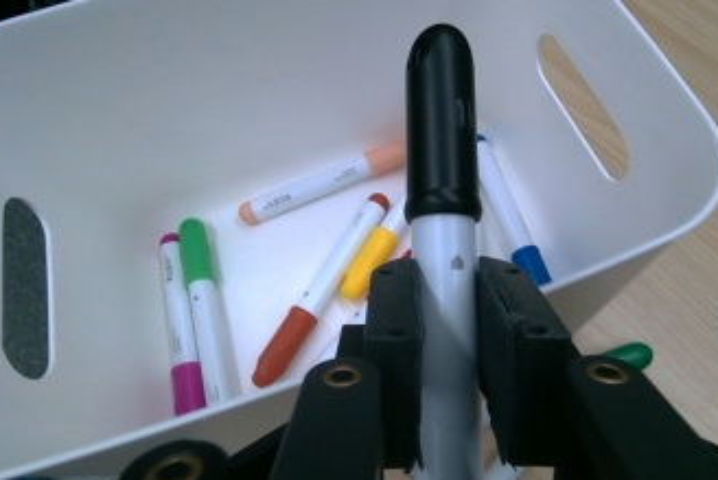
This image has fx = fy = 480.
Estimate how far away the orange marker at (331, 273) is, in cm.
28.0
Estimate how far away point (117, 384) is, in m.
0.226
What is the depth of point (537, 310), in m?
0.083
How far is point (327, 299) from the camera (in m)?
0.277
